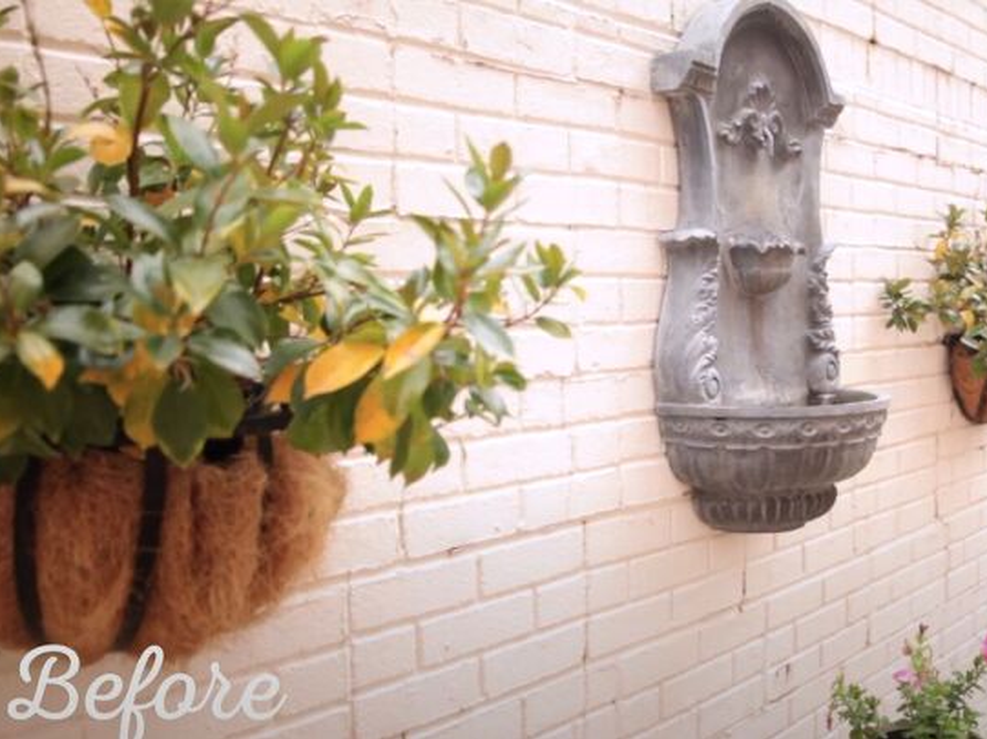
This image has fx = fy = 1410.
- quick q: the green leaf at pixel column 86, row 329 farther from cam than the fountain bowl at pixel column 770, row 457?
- nope
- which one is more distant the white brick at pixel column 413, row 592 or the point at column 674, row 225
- the point at column 674, row 225
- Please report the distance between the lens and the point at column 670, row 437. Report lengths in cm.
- 232.4 centimeters
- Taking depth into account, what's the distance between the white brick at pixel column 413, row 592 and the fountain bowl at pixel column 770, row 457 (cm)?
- 62.8 centimeters
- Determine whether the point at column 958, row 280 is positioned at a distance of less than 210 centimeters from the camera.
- nope
